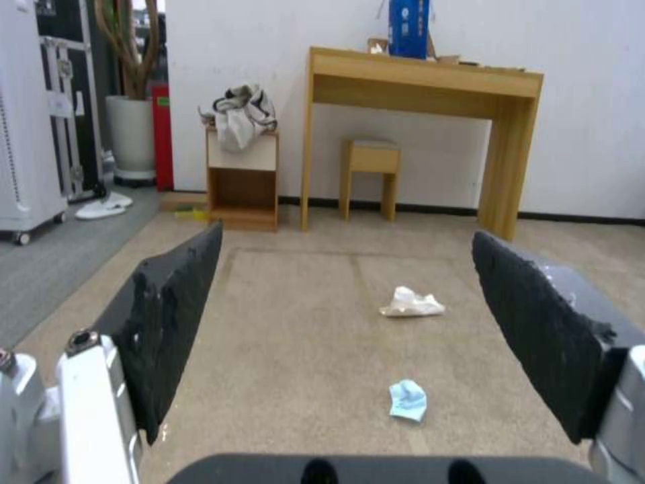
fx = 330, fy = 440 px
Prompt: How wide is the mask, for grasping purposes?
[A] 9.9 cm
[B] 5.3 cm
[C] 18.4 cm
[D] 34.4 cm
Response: A

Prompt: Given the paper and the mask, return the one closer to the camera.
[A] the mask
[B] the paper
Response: A

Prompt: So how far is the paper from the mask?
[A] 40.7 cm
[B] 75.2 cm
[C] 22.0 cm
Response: A

